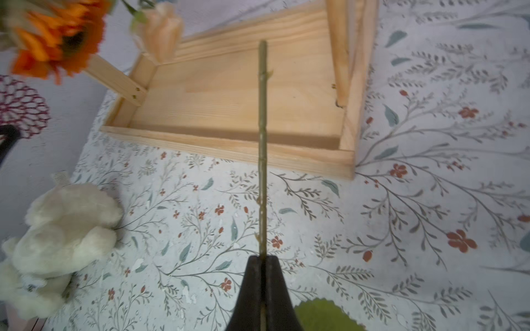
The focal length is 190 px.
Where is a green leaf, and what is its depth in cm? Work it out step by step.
Pixel: (392, 119)
Edges: (387, 106), (395, 124)
Apparent size = √((395 - 387)² + (124 - 106)²) = 20 px
Actual size ≈ 2.5 cm
Distance = focal length × actual size / apparent size = 190 × 2.5 / 20 = 23.8 cm
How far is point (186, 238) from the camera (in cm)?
30.2
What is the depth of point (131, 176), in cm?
42.5
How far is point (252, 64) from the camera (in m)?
0.375
